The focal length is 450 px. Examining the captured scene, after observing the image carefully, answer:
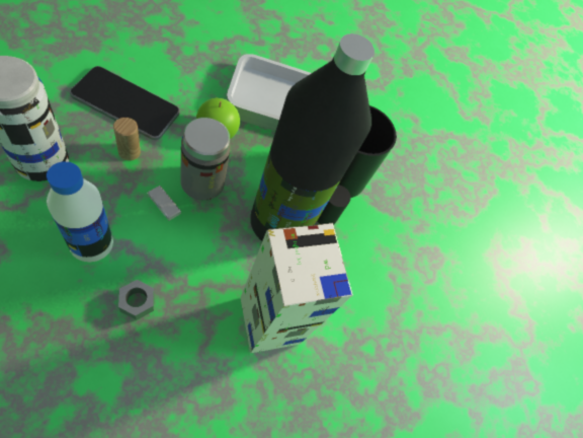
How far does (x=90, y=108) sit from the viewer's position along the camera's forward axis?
2.167ft

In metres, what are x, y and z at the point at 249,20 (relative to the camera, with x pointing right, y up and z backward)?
(-0.075, 0.350, -0.820)

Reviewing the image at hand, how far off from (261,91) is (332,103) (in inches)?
14.51

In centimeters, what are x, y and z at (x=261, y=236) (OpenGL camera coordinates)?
(-4.1, -2.5, -61.5)

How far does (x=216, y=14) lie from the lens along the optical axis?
2.651 ft

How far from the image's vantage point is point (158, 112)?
67.5cm

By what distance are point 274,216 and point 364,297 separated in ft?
0.579

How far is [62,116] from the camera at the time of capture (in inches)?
25.37

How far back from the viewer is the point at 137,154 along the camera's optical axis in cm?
63.2

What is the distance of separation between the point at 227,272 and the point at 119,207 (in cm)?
16.6

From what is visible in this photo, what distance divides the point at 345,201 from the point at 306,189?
13.8 centimetres

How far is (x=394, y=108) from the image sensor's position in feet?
2.627

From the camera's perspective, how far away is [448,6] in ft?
3.211

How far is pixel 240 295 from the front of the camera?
22.85 inches

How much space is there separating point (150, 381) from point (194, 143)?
0.280 m

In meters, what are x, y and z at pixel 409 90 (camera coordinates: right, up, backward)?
(0.213, 0.231, -0.831)

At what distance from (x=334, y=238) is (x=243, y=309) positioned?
0.659ft

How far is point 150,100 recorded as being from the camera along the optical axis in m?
0.681
